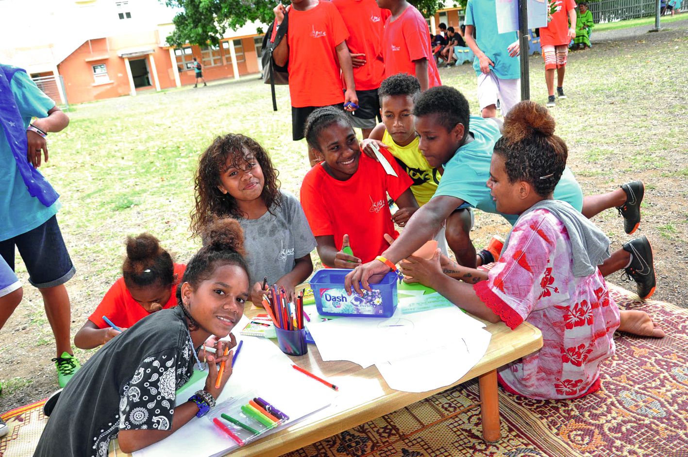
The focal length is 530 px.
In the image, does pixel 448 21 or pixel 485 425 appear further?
pixel 448 21

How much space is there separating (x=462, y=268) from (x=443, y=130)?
812 mm

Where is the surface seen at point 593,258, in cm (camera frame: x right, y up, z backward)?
(87, -10, -185)

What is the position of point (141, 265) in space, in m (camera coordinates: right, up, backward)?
(-0.85, -0.15, -2.22)

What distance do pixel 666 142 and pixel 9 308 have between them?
5.61 m

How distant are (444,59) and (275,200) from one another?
17450 mm

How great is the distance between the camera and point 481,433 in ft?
6.51

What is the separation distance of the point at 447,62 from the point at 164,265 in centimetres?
1737

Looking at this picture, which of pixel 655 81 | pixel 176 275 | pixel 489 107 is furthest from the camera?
pixel 655 81

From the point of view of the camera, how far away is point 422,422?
212cm

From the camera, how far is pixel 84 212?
6.11 meters

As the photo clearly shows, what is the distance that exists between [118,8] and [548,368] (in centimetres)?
3838

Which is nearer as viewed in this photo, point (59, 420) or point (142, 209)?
point (59, 420)

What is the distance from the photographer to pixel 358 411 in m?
1.36

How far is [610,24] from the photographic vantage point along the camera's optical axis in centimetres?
2411

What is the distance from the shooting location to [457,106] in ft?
8.37

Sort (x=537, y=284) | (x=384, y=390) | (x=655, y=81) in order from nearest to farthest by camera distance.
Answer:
1. (x=384, y=390)
2. (x=537, y=284)
3. (x=655, y=81)

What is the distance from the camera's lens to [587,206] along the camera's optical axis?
123 inches

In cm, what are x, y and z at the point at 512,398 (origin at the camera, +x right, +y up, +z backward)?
(68, -69, -216)

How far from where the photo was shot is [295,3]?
4074 mm

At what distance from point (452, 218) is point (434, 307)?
1.07 metres

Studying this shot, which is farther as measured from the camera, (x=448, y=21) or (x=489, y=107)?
(x=448, y=21)

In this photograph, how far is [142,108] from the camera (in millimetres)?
17453
